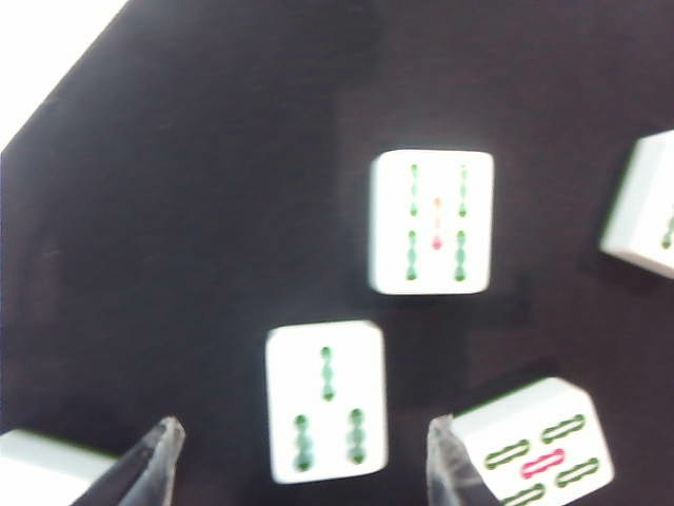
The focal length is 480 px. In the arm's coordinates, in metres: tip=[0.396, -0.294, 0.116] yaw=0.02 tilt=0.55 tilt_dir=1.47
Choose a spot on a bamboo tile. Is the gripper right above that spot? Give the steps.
Bamboo tile: pixel (328, 400)
Going straight down, the gripper lands at: (302, 387)
Error right in the image ≈ 0.008 m
Error up in the image ≈ -0.003 m
Image right, in the arm's axes = (cos(yaw), sin(yaw)) = (cos(0.02), sin(0.02)) = (1.000, 0.020)
Image up, in the arm's axes = (-sin(yaw), cos(yaw)) = (-0.020, 1.000)
Move = error right * image right + error up * image up = 0.008 * (1.000, 0.020) + (-0.003) * (-0.020, 1.000) = (0.008, -0.003) m
New position = tip + move = (0.396, -0.294) + (0.008, -0.003) = (0.404, -0.297) m
Distance to move = sqrt(0.008^2 + (-0.003)^2) = 0.009 m
Lined up (within 0.02 m)? 0.009 < 0.02, so yes
